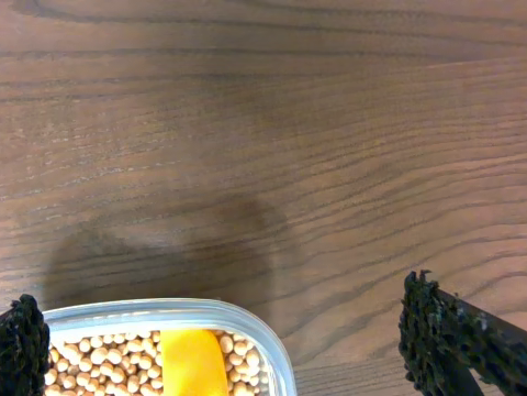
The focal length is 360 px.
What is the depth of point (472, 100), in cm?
23.9
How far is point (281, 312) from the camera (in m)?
0.232
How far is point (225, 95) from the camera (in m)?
0.230
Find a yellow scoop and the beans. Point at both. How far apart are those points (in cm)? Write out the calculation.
Yellow scoop: at (192, 361), depth ≈ 16.6 cm
Beans: at (108, 358), depth ≈ 17.7 cm
Difference in the image plane ≈ 4.3 cm
Depth difference = 17.7 - 16.6 = 1.1 cm
Distance = sqrt(difference in the image plane^2 + depth difference^2) = sqrt(4.3^2 + 1.1^2) = 4.4 cm
